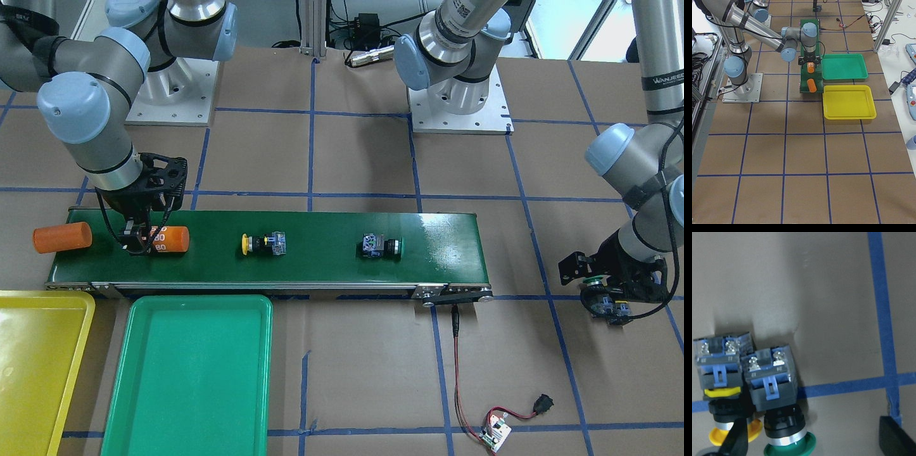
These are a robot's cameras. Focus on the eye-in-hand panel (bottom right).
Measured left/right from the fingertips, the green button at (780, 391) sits 2.2cm to the left.
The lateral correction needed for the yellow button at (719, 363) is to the left.
